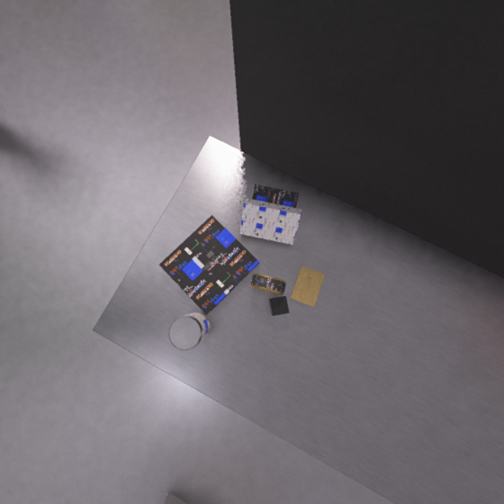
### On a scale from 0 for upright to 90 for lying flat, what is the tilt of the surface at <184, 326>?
90 degrees

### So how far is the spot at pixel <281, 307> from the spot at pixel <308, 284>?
10.2 cm

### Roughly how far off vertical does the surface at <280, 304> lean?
90 degrees

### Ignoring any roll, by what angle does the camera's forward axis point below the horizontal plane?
80 degrees

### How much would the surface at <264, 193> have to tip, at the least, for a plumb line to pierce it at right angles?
0 degrees

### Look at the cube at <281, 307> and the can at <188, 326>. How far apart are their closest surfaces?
15.9 cm

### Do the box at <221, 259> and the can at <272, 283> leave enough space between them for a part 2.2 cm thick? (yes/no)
no

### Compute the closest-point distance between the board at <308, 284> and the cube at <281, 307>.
1.4 cm

